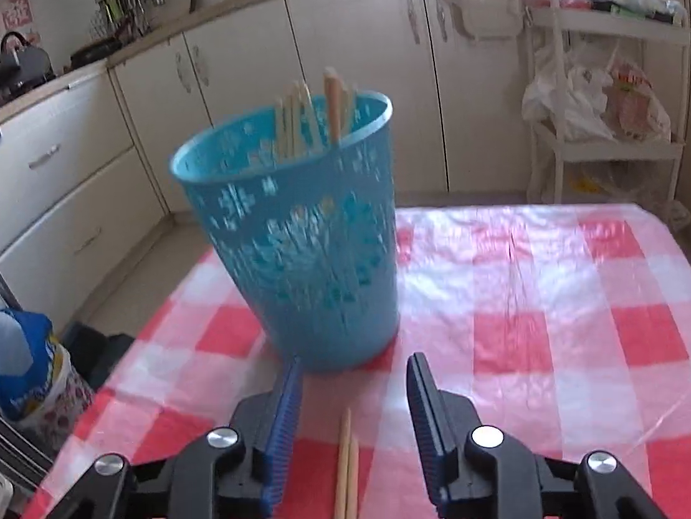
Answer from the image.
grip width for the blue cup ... 10 cm
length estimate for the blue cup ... 19 cm
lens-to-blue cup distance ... 18 cm
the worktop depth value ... 24 cm
